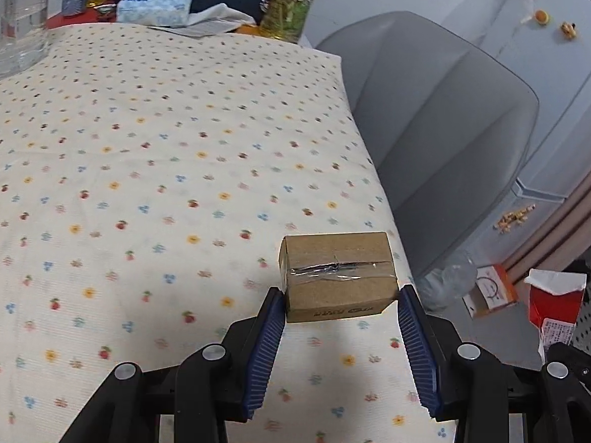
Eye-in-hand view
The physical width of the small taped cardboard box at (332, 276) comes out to 46 millimetres.
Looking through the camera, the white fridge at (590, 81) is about 632 millimetres away.
